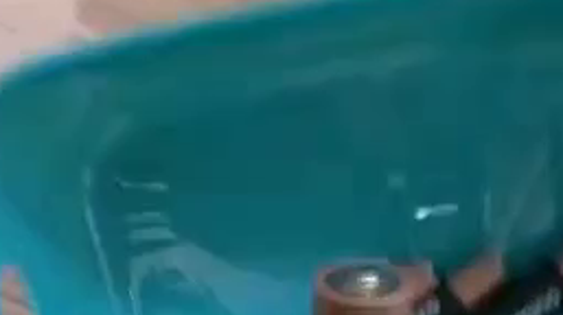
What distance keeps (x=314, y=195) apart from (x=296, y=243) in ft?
0.043

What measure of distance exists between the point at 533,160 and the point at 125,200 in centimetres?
10.1

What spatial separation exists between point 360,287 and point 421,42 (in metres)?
0.094

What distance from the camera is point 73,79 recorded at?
0.572 ft

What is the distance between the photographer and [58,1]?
178 mm

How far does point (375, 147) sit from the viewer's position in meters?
0.176

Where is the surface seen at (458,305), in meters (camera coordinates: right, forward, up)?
(0.044, 0.174, -0.037)

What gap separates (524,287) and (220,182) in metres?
0.080

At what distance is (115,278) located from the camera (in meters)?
0.181

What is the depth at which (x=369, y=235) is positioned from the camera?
17.9 cm

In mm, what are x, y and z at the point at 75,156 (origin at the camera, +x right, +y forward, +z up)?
(-50, 175, 0)

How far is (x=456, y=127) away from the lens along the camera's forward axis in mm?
175

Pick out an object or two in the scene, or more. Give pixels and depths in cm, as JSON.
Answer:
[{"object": "teal tray", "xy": [150, 130], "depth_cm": 17.5}]

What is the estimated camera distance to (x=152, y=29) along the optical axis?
17.5 cm

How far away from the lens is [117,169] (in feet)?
0.577
